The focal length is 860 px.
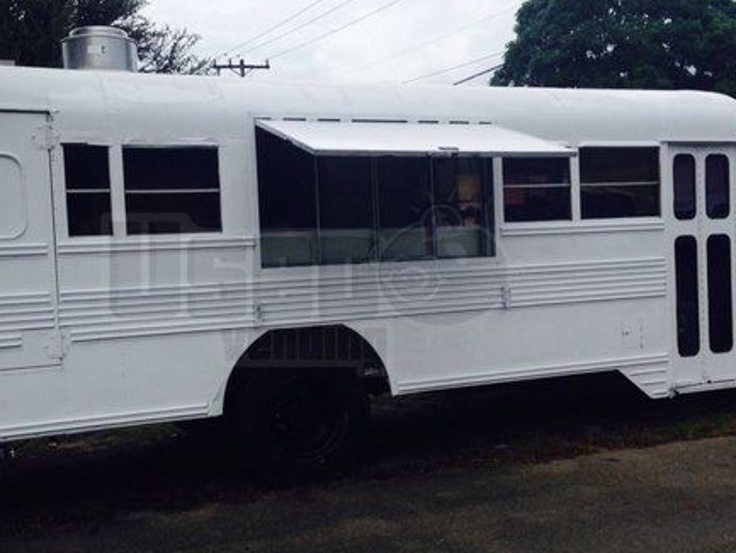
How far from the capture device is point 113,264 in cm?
558

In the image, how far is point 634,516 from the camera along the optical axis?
5.50m

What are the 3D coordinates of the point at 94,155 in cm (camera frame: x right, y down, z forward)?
(-178, -79, 552)

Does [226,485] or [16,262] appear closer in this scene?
[16,262]

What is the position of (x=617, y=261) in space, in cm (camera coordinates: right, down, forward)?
(206, -13, 724)

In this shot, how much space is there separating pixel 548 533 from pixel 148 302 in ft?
9.60

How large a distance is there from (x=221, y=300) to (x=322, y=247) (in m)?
0.84

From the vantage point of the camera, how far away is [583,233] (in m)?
7.11

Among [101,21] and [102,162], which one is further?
[101,21]

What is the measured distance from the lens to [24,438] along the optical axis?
5317mm

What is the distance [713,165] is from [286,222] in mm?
3985

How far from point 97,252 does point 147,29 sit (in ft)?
50.7

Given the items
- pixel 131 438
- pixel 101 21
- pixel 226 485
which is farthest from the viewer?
pixel 101 21

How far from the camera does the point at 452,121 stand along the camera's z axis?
263 inches

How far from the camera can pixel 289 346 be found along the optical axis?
6.19 metres

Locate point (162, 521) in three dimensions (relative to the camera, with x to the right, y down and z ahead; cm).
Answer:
(-135, 160, 554)

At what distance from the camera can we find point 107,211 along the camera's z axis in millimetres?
5574

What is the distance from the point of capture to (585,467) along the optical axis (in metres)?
6.61

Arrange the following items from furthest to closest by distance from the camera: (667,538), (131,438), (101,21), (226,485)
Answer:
1. (101,21)
2. (131,438)
3. (226,485)
4. (667,538)

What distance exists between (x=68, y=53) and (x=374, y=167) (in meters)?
2.53

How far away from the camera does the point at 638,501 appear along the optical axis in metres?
5.79

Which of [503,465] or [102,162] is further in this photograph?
[503,465]

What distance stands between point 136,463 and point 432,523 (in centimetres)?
277
